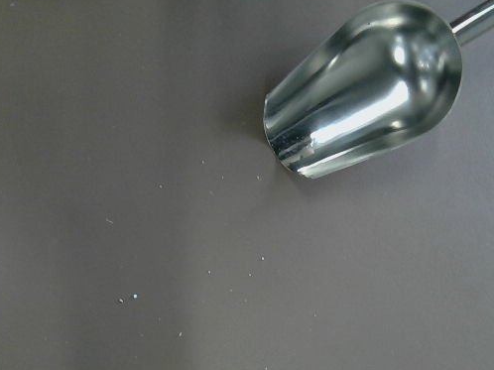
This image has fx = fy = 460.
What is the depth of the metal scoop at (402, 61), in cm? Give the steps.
Actual size: about 9.4 cm
Endpoints: (359, 12), (446, 112)
Apparent size = sqrt((446 - 359)^2 + (112 - 12)^2) = 133 px
Depth = focal length * actual size / apparent size = 460 * 9.4 / 133 = 32.5 cm
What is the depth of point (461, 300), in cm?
37.5
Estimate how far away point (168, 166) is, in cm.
35.5
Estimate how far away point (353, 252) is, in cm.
36.7
